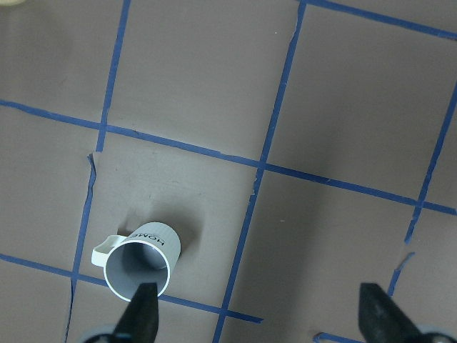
Q: If you want to line up with the cup at (137, 259), is it a left or a right move?
A: Left, I think.
Q: Say the depth of the cup at (137, 259). A rough figure will do.
A: Roughly 20 inches.
